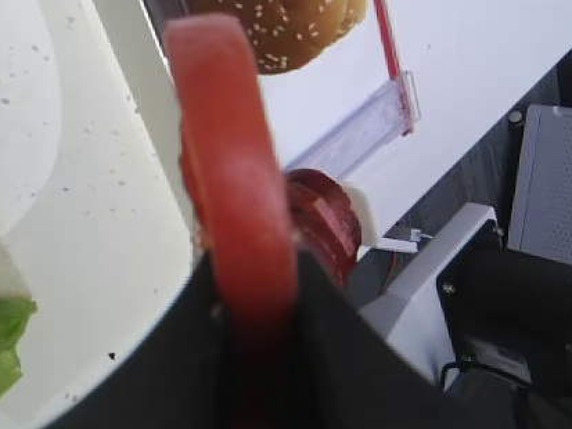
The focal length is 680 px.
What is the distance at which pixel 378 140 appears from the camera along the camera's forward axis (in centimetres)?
44.4

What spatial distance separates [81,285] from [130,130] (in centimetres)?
7.4

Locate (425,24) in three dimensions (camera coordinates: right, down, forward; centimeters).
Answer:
(9.6, -13.1, 46.1)

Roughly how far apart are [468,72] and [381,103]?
0.364 ft

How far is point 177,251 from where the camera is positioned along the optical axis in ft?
1.14

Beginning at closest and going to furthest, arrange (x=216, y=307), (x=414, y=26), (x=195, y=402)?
(x=195, y=402)
(x=216, y=307)
(x=414, y=26)

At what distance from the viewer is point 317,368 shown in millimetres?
82

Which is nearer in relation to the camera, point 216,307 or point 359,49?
point 216,307

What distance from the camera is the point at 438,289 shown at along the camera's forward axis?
0.50 meters

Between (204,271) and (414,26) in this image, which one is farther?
(414,26)

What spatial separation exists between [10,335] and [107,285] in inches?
2.53

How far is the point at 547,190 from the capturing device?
1.93 meters

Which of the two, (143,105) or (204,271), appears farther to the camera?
(143,105)

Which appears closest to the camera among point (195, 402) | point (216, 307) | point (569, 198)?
point (195, 402)

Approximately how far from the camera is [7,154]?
0.27 metres

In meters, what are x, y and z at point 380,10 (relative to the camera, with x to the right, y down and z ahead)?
(0.060, -0.129, 0.423)

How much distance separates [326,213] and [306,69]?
3.88 inches

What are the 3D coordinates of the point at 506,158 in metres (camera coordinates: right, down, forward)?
(0.638, -0.165, 1.999)

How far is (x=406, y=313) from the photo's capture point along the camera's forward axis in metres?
0.49

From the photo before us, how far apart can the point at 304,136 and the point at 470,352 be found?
0.753 ft

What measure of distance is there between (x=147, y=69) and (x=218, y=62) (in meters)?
0.20

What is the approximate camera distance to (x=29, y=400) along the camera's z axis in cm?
30.6

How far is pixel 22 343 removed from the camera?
297 millimetres
